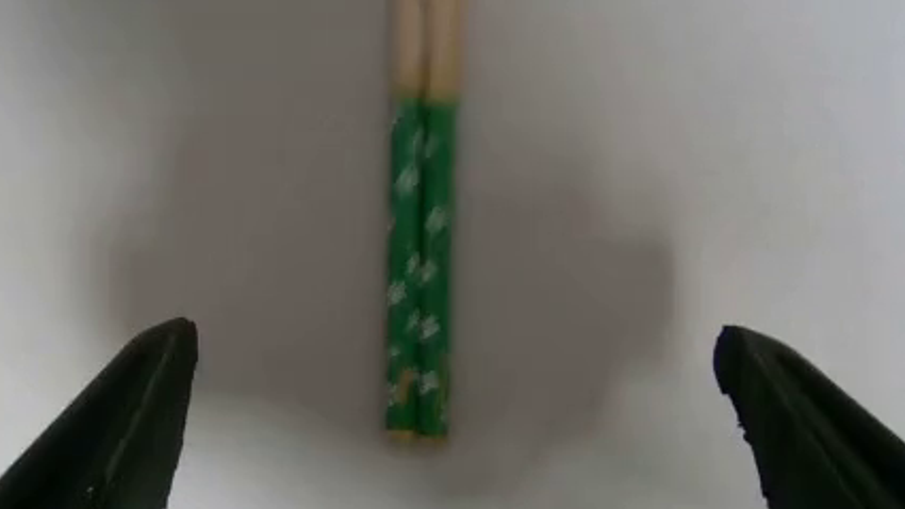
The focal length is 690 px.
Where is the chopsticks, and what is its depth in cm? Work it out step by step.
Pixel: (418, 233)
Opposite edges: (389, 208), (453, 210)
Apparent size = √((453 − 389)² + (210 − 208)²) = 64 px
True size ≈ 1.4 cm
Distance from the camera = focal length × true size ÷ apparent size = 690 × 1.4 ÷ 64 = 15.1 cm
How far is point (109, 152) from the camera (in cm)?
14.6
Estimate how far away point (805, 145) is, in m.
0.147
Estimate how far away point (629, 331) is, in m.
0.155
